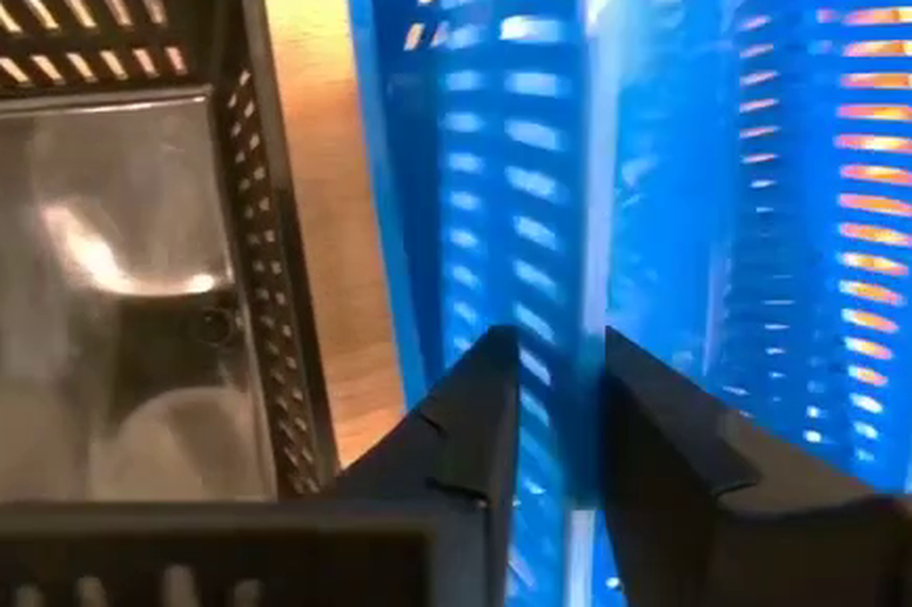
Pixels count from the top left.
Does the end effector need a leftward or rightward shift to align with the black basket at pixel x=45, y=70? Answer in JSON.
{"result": "left"}
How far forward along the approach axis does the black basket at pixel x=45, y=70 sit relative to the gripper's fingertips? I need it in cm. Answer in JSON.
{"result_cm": 6.5}
